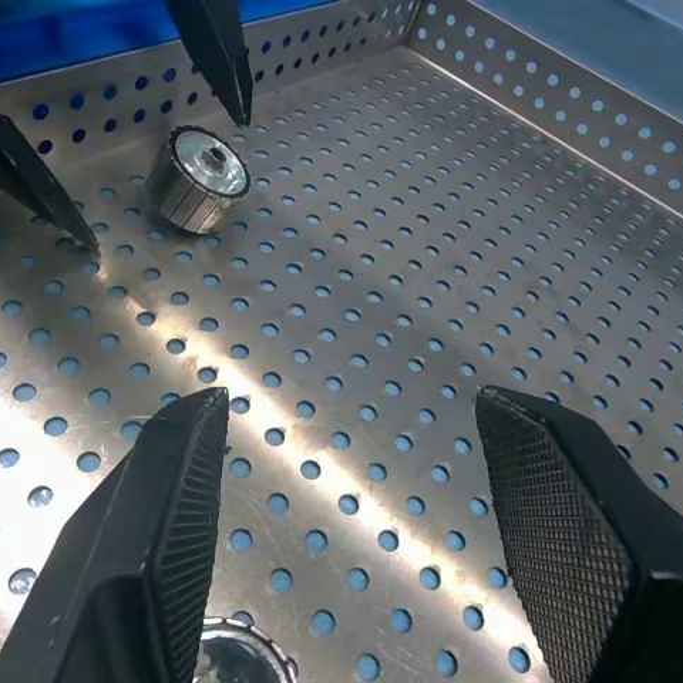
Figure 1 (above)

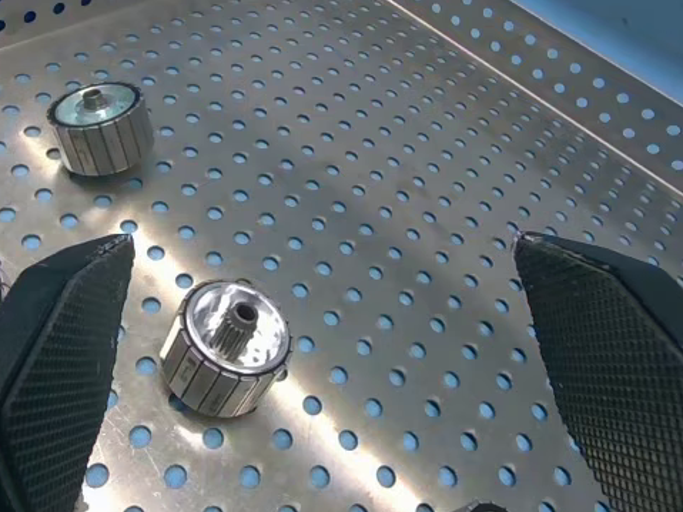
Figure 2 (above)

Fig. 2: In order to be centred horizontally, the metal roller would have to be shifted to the right.
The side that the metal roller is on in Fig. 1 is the left.
